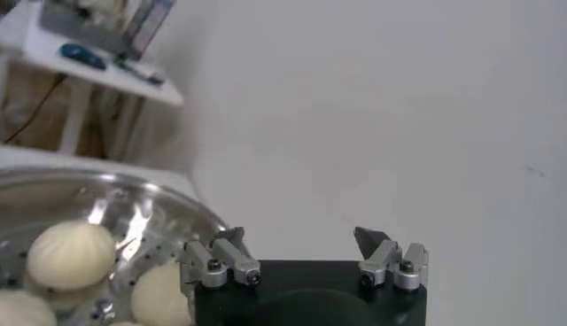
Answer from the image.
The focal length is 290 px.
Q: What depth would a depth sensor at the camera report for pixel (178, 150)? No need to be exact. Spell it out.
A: Forty inches
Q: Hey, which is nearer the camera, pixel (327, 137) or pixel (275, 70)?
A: Pixel (327, 137)
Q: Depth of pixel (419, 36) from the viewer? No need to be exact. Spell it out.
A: Seventeen inches
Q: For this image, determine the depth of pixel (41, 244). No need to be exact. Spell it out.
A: Eleven inches
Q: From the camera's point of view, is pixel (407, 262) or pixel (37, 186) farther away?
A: Pixel (37, 186)
